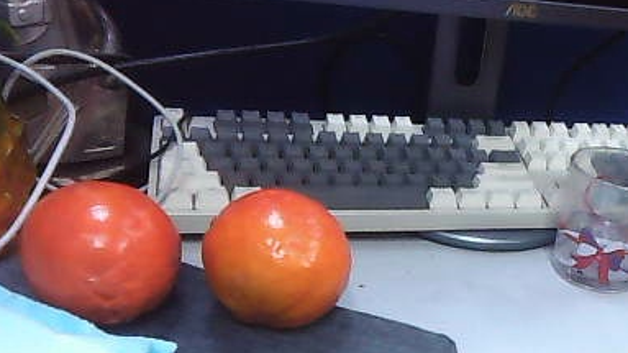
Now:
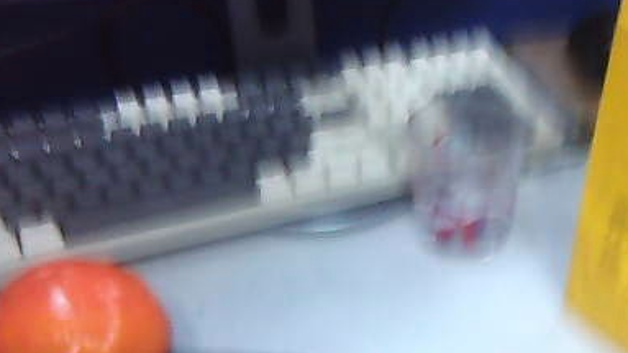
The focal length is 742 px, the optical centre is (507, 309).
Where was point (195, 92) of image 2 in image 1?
[391, 119]
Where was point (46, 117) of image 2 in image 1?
[269, 114]
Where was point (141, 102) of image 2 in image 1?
[346, 118]
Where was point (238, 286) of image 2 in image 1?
[396, 271]
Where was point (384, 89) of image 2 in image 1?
[547, 141]
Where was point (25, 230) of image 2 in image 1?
[238, 188]
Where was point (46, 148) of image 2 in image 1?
[265, 136]
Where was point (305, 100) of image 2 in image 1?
[480, 138]
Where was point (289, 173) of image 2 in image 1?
[457, 188]
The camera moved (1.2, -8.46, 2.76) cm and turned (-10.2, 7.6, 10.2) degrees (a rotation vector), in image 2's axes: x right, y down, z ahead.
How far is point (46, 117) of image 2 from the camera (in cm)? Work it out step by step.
Same point in image 1: (269, 114)
Lens distortion: small
Without the rotation = (269, 114) rotated by (10.2, -7.6, -10.2) degrees = (88, 10)
Shift in y = 10 - 117 = -107 px
Pixels from centre = 10 - 309 = -299 px
Depth = (focal length * move down - pixels from centre * move ahead) / shift = (742 * (-8.46) - (-299) * 2.76) / (-107) = (-6277.32 - (-825.24)) / (-107) = -5452.08 / (-107) = 51.0 cm
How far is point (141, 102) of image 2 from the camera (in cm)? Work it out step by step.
Same point in image 1: (346, 118)
Lens distortion: small
Without the rotation = (346, 118) rotated by (10.2, -7.6, -10.2) degrees = (178, 3)
Shift in y = 3 - 102 = -99 px
Pixels from centre = 3 - 309 = -306 px
Depth = (focal length * move down - pixels from centre * move ahead) / shift = (742 * (-8.46) - (-306) * 2.76) / (-99) = (-6277.32 - (-844.56)) / (-99) = -5432.76 / (-99) = 54.9 cm
